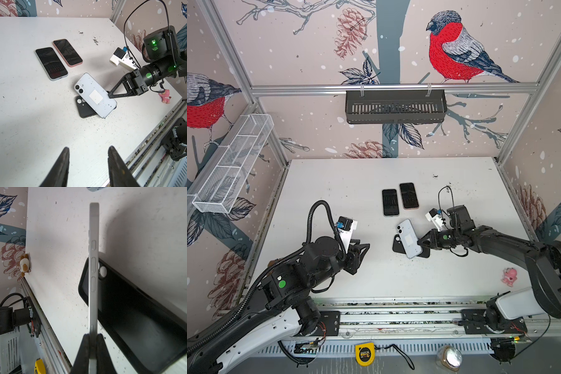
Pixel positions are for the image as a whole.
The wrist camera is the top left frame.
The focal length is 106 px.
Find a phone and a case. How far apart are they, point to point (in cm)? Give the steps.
Phone: pixel (95, 95), depth ≈ 36.0 cm
Case: pixel (84, 110), depth ≈ 35.6 cm
Gap across the image ≈ 5.8 cm
Depth gap = 36.0 - 35.6 = 0.4 cm
Distance = √(gap across the image² + depth gap²) = √(5.8² + 0.4²) = 5.8 cm
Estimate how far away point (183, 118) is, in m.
0.492
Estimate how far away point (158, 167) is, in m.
0.341
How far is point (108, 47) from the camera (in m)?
0.595
